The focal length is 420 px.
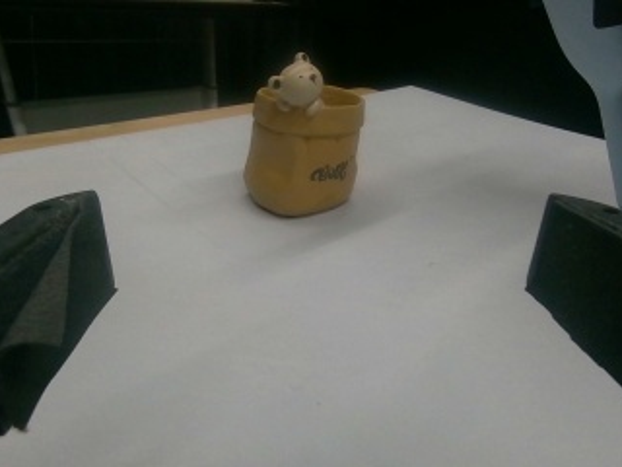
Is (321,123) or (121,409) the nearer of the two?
(121,409)

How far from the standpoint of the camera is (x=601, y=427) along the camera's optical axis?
23.3 cm

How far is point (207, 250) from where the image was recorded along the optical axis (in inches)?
13.04

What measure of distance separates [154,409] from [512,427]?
7.38 inches

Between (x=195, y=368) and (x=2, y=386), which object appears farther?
(x=195, y=368)

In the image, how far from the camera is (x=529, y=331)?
0.29 meters

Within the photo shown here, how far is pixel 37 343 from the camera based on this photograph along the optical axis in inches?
2.75

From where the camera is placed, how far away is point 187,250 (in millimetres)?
329

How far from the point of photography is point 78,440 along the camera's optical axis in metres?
0.19

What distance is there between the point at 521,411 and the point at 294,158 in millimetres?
255

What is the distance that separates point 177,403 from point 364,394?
10.1cm

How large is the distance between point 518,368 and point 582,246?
0.700 feet

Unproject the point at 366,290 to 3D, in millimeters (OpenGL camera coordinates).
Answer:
(40, -42, -309)

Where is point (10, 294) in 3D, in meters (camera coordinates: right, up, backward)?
(-0.047, -0.010, -0.065)

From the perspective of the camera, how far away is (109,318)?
10.19 inches

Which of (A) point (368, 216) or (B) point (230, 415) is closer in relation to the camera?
(B) point (230, 415)

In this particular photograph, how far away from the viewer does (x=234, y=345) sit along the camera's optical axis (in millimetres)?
253

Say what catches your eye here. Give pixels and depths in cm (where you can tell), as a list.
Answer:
- brush handle (617, 117)
- pot (306, 154): 37.9 cm
